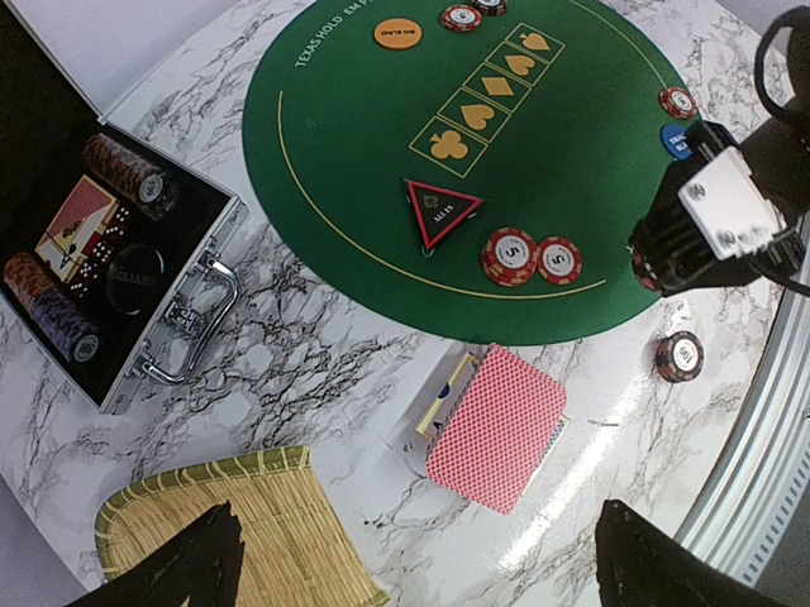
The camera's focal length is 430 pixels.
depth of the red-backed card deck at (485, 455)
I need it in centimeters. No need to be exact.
26 centimeters

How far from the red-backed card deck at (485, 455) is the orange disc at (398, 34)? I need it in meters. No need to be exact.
0.40 meters

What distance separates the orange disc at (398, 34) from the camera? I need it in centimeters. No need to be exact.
38 centimeters

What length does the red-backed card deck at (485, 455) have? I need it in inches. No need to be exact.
4 inches

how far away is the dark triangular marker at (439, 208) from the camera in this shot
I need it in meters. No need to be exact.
0.32 meters

